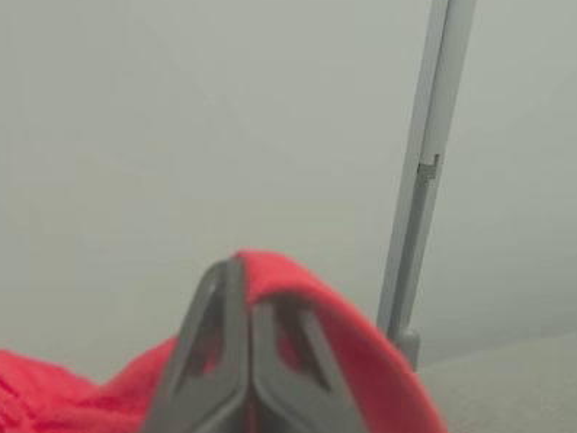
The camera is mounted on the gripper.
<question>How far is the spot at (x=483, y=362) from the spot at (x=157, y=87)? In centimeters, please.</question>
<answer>41.8</answer>
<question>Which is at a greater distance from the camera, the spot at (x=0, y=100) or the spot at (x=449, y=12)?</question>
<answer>spot at (x=449, y=12)</answer>
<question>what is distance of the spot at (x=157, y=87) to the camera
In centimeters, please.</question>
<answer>70.3</answer>
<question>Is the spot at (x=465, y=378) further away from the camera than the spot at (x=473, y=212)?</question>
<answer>no</answer>
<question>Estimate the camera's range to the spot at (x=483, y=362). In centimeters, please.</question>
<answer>71.0</answer>
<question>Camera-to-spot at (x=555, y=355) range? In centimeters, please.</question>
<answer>72.3</answer>
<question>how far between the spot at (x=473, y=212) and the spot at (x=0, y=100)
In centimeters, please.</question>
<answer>65.4</answer>
